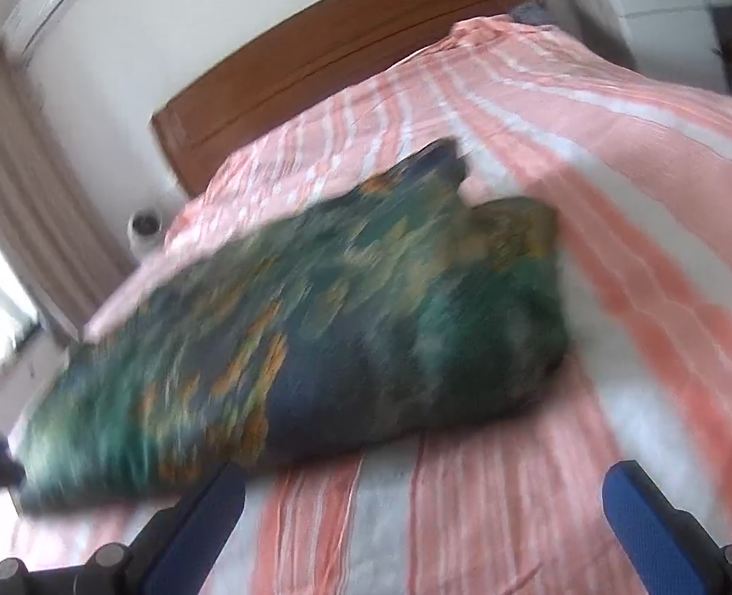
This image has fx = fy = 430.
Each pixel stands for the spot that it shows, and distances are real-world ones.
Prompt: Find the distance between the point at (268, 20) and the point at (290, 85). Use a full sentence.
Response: The point at (268, 20) and the point at (290, 85) sit about 0.416m from each other.

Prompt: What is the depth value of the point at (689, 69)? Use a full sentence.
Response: The point at (689, 69) sits 1.114m from the camera.

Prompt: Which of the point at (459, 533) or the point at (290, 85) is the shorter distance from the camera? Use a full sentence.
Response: In the comparison between the point at (459, 533) and the point at (290, 85), the closer to the camera is the point at (459, 533).

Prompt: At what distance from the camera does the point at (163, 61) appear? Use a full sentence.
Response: From where the picture was taken, the point at (163, 61) is about 1.868m away.

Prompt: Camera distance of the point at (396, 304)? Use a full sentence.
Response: The point at (396, 304) lies at roughly 0.182m from the camera.

